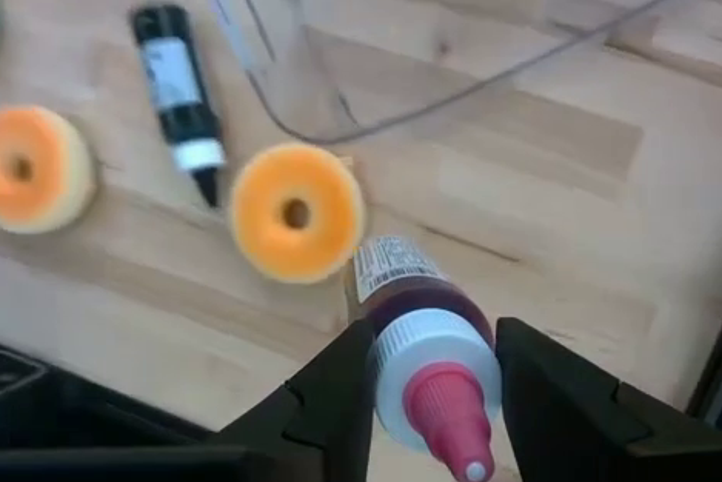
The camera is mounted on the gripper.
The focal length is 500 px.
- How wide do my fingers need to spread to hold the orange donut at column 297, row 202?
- The width of the orange donut at column 297, row 202 is 3.3 inches.
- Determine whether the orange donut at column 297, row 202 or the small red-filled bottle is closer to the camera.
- Of the orange donut at column 297, row 202 and the small red-filled bottle, the shallower in depth is the small red-filled bottle.
